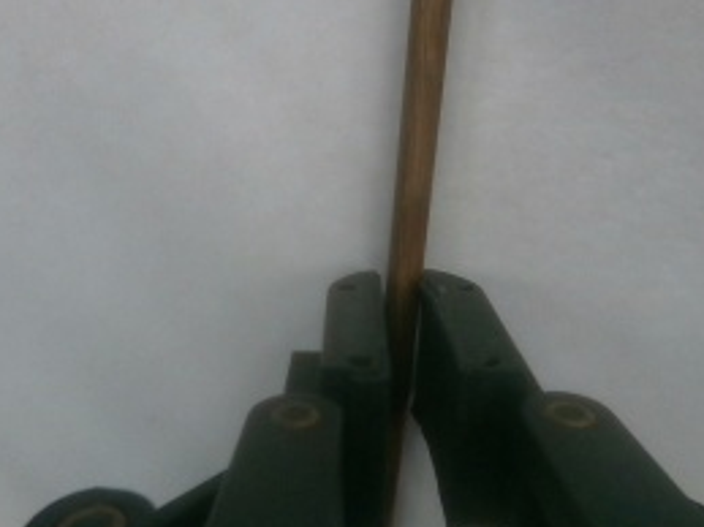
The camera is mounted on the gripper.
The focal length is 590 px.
In camera coordinates, pixel column 650, row 33 has a depth of eleven centimetres.
The brown chopstick seen at column 422, row 115 sits ten centimetres from the camera.
Seen from the camera, pixel column 17, row 80 lies at a depth of eleven centimetres.
The z-distance from the camera to pixel column 25, row 311 is eleven centimetres.
Relative to the camera, pixel column 12, row 346 sits at a depth of eleven centimetres.
The camera sees pixel column 115, row 253 at a depth of eleven centimetres.
The distance from the camera to pixel column 583, row 66 is eleven centimetres.
